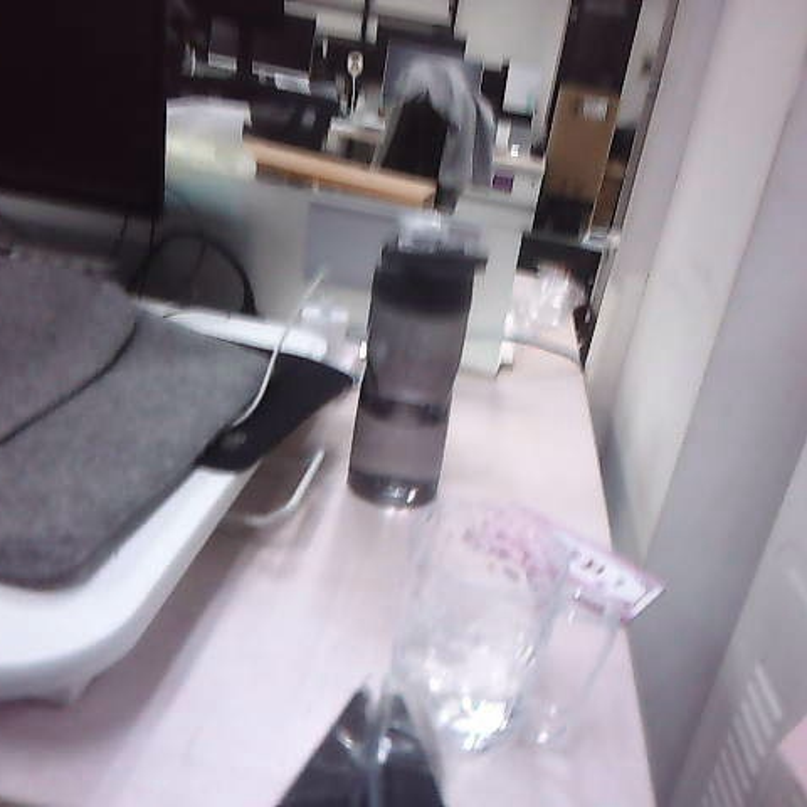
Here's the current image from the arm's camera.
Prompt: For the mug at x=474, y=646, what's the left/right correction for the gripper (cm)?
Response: Right 2 centimetres

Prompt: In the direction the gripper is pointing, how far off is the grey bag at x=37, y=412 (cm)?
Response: 33 centimetres

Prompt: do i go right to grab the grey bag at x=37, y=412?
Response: No

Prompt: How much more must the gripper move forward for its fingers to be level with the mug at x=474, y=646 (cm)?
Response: 19 centimetres

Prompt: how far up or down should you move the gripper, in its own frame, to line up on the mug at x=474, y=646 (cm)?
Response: Down 18 centimetres

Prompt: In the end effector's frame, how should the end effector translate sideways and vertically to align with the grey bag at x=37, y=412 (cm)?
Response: Left 24 centimetres, then down 15 centimetres

